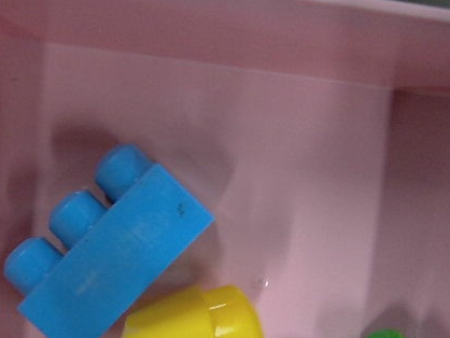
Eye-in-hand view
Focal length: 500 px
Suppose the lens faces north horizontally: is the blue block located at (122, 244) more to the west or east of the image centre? west
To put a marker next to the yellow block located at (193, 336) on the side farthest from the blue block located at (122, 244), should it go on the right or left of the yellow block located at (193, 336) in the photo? right
